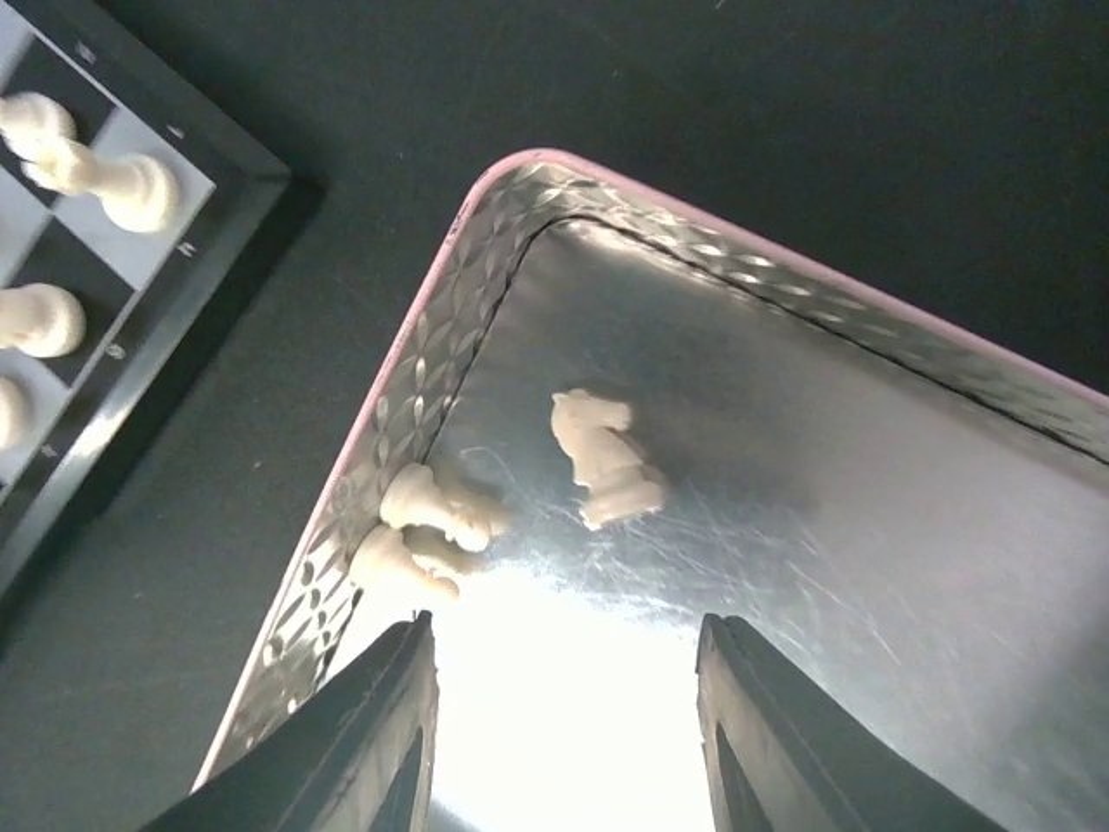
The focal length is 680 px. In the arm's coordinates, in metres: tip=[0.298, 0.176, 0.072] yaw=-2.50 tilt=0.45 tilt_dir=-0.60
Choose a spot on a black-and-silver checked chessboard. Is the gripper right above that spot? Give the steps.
Black-and-silver checked chessboard: pixel (144, 286)
Spot straight below the gripper: (607, 553)
Offset right in the image ≈ -0.111 m
Offset up in the image ≈ 0.064 m
Image right, in the arm's axes = (cos(yaw), sin(yaw)) = (cos(-2.50), sin(-2.50)) = (-0.801, -0.598)
Image up, in the arm's axes = (-sin(yaw), cos(yaw)) = (0.598, -0.801)
Move = offset right × image right + offset up × image up = -0.111 × (-0.801, -0.598) + 0.064 × (0.598, -0.801) = (0.127, 0.015) m
New position = tip + move = (0.298, 0.176) + (0.127, 0.015) = (0.425, 0.191) m
Length of the move = √(0.127² + 0.015²) = 0.128 m
Lined up (within 0.02 m)? 0.128 ≥ 0.02, so no
